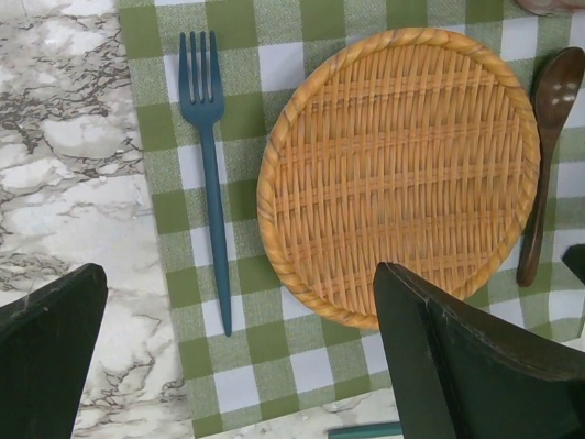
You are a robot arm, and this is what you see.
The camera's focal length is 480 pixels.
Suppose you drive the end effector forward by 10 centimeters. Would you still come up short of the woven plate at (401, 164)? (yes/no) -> yes
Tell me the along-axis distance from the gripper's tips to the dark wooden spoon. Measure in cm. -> Looks like 16.6 centimeters.
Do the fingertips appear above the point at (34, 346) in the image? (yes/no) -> Yes.
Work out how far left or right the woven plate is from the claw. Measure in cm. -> Estimate: 9.0 centimeters right.
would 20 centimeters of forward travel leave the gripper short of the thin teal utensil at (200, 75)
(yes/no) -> no
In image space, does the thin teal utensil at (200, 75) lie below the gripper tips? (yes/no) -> No.
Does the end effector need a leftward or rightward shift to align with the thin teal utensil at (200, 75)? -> Going by the photo, left.
